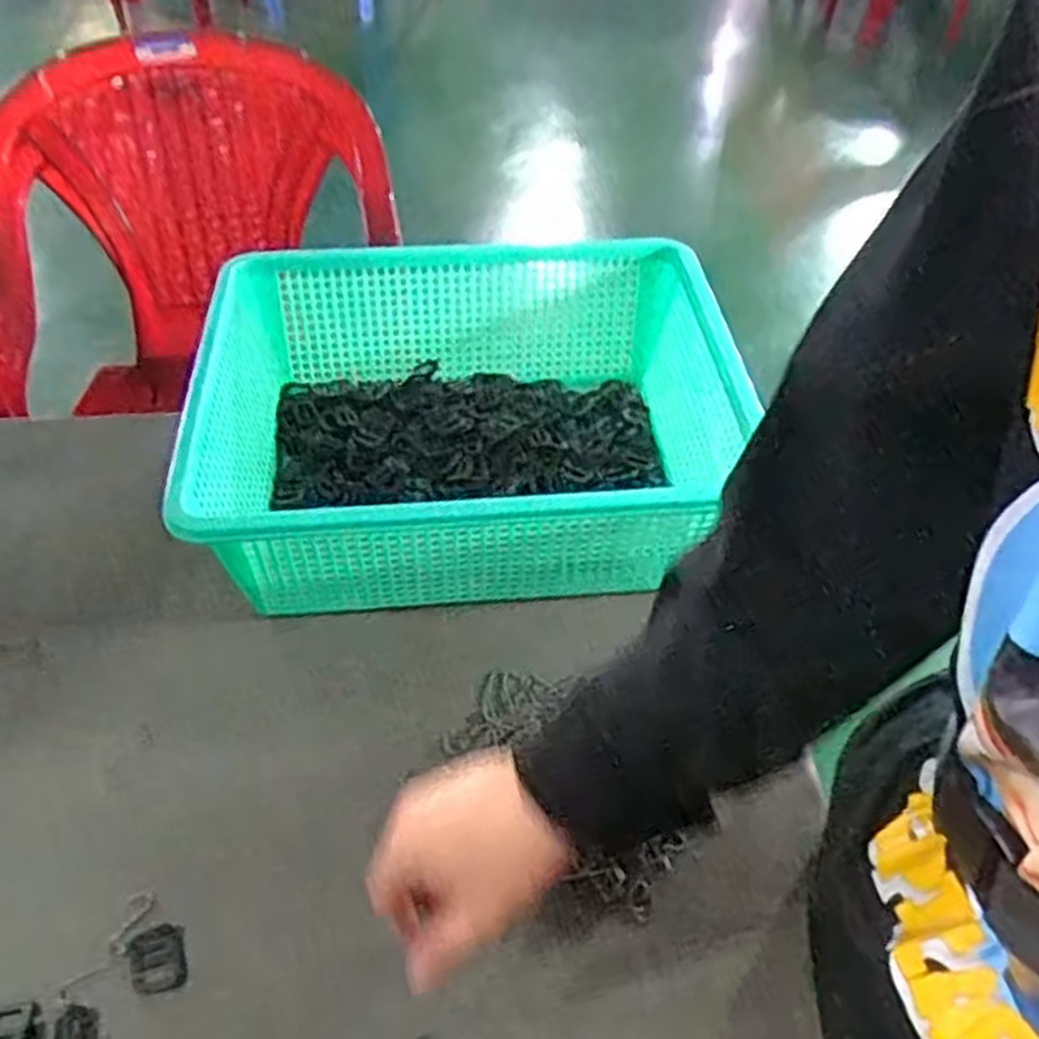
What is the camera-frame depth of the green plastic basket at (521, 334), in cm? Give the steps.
Edge pixels: (174, 440), (758, 421)
True size parallel to the image plane ≈ 44.8 cm
Size in the image = √((758 - 174)² + (440 - 421)²) = 584 px
Focal length ≈ 930 px
Depth = focal length × true size / size in the image = 930 × 44.8 / 584 = 71.3 cm
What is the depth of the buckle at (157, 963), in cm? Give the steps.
Edge pixels: (160, 923), (159, 994)
True size parallel to the image plane ≈ 3.8 cm
Size in the image = √((160 - 159)² + (994 - 923)²) = 71 px
Depth = focal length × true size / size in the image = 930 × 3.8 / 71 = 49.8 cm
